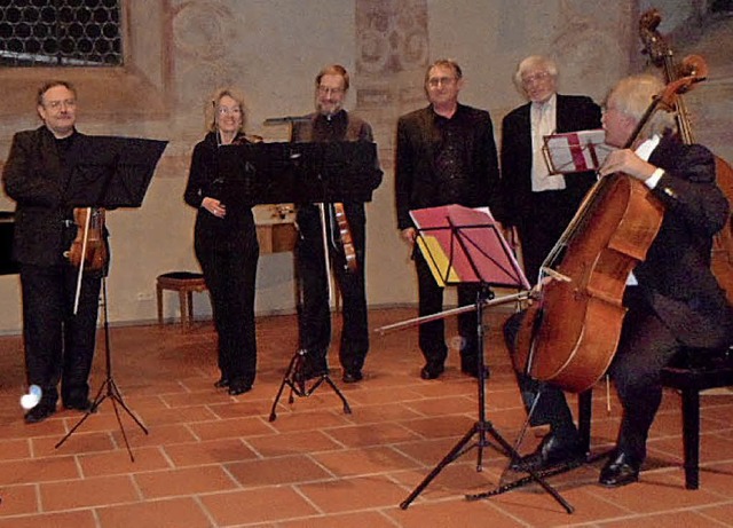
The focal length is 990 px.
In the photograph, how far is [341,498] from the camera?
3.66m

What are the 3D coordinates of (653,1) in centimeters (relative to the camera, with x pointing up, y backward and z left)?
(211, -800, -231)

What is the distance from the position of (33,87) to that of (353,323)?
163 inches

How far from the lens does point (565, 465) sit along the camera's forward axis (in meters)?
3.94

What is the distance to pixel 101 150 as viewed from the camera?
14.2 ft

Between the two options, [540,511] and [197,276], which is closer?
[540,511]

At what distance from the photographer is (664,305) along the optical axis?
3.68 m

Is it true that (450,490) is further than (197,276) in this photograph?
No

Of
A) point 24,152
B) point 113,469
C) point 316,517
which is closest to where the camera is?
point 316,517

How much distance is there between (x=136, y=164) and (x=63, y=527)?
1.71 m

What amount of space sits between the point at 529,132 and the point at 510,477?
7.07 ft

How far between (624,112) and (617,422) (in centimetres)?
173

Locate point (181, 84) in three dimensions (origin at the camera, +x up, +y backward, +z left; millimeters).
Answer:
(1548, -8547, 1592)

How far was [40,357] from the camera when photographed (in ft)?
16.6

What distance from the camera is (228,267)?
5.51 metres

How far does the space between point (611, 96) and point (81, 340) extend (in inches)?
116

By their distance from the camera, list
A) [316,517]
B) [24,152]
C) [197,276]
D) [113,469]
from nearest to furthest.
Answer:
[316,517] → [113,469] → [24,152] → [197,276]

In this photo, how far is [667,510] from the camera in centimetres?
347

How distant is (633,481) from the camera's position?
3.77 m

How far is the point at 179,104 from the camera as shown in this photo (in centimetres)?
854

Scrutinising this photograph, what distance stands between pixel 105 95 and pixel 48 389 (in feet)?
13.1

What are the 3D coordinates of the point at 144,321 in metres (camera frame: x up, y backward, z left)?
(-0.49, -8.57, 1.91)
